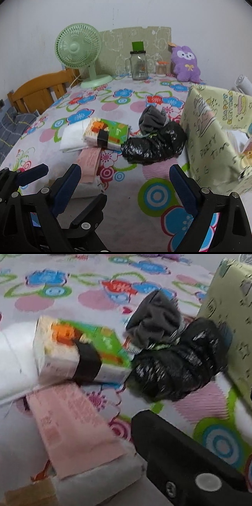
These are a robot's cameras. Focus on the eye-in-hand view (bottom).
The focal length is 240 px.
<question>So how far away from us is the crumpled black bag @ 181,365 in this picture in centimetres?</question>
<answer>Looks like 18.8 cm.</answer>
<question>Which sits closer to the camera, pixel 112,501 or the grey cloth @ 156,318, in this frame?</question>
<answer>That's pixel 112,501.</answer>
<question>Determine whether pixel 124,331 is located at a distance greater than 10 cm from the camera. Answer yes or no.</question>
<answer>yes</answer>
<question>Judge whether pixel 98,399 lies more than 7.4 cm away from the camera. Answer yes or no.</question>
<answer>yes</answer>
